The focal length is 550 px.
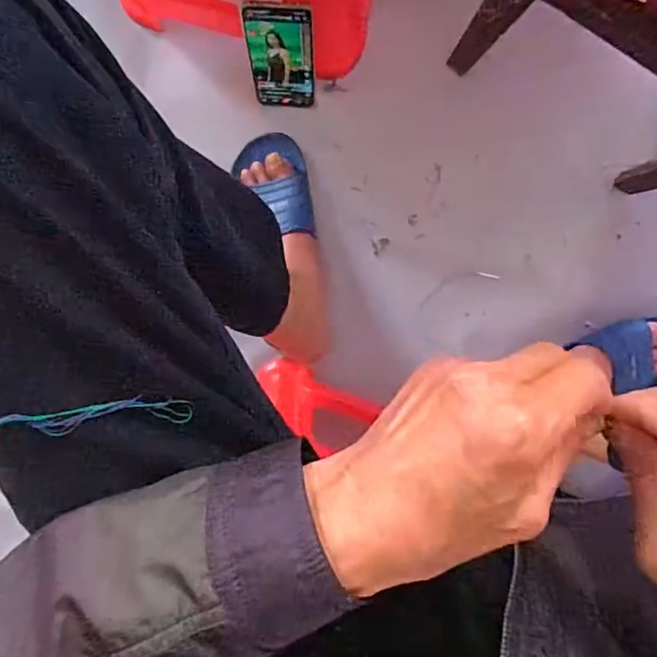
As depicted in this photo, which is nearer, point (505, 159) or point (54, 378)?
point (54, 378)

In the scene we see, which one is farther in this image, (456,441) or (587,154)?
(587,154)

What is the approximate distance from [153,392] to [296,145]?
46.7 centimetres

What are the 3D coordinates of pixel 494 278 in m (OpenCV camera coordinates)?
(0.214, -0.065, 0.700)

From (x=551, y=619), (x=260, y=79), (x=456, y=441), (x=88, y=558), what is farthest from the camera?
(x=260, y=79)

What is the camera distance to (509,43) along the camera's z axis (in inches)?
25.39

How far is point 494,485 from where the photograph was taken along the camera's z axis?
21.7 centimetres

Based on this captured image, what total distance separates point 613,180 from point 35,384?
0.68 metres

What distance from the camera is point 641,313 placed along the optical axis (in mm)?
710

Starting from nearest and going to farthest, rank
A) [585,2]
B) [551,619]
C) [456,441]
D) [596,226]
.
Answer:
1. [456,441]
2. [551,619]
3. [585,2]
4. [596,226]

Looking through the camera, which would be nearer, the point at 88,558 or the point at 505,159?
the point at 88,558

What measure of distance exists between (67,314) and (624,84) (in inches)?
26.86

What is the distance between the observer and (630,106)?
657 mm

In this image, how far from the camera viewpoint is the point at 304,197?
67.8cm

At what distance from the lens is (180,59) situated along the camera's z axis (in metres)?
0.67

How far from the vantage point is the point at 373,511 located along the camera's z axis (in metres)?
0.23

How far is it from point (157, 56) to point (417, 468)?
650mm

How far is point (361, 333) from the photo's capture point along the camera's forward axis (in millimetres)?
724

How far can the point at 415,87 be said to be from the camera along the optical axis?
0.68 metres

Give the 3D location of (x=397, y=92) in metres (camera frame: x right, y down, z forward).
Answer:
(0.089, -0.307, 0.686)

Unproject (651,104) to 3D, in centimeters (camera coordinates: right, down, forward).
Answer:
(40.4, -28.1, 66.3)

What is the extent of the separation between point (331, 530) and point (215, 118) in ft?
1.98

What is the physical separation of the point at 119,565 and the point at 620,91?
717 mm
